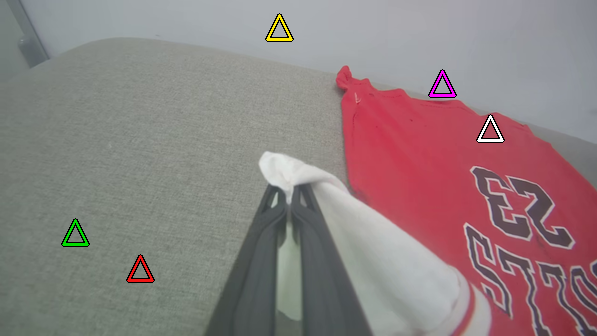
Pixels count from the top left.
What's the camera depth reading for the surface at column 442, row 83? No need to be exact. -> Somewhere near 537mm.
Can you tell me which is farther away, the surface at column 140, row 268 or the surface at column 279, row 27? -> The surface at column 279, row 27 is further.
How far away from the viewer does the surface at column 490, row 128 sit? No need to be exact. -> Maybe 338mm.
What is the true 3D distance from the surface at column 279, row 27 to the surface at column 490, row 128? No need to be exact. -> It's about 438mm.
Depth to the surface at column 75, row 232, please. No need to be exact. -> Roughly 139mm.
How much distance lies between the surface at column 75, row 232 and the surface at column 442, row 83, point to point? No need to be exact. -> It's about 671mm.
